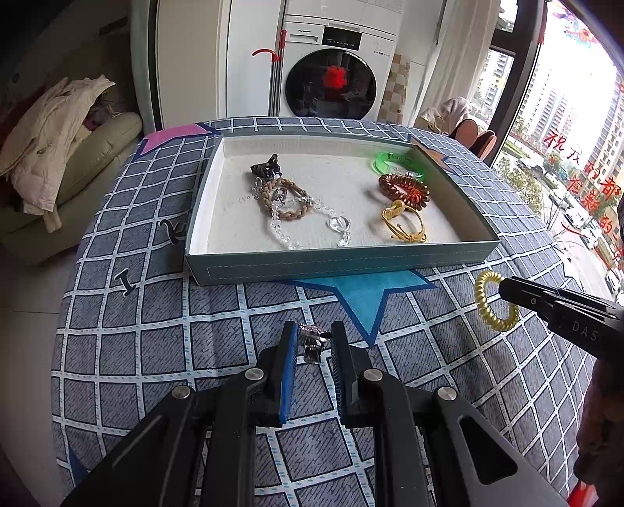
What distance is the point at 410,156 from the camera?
330mm

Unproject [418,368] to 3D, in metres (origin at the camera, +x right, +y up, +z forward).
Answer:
(0.073, -0.071, 0.148)

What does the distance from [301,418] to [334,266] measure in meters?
0.107

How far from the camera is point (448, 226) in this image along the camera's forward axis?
25.3 centimetres

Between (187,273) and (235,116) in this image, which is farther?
(235,116)

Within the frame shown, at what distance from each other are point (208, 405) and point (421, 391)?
0.071 meters

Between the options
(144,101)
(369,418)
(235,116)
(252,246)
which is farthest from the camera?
(235,116)

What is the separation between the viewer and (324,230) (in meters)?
0.215

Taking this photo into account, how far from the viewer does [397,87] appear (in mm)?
1081

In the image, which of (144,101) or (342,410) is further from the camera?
(144,101)

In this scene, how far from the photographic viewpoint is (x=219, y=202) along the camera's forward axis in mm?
226

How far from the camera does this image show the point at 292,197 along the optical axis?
23.6cm

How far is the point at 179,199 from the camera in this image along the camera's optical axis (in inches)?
8.90

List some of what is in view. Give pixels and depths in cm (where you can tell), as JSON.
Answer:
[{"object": "braided tan bracelet", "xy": [290, 199]}, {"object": "checked tablecloth", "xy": [155, 332], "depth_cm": 14.1}, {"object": "clear bead chain", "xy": [307, 218]}, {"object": "silver star hair clip", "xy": [312, 341], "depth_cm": 12.6}]

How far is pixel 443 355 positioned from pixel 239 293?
0.161m

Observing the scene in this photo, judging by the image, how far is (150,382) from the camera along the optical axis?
0.391ft

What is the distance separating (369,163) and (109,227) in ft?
1.132

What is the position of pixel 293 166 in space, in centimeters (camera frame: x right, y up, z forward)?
(-2.6, 12.5, 28.1)
